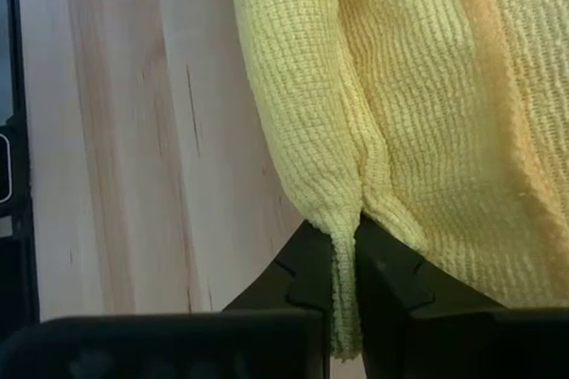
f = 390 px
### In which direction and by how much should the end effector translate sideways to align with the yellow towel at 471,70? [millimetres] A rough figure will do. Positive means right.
+27

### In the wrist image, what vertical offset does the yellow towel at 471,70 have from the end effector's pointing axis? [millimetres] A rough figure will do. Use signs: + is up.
+44

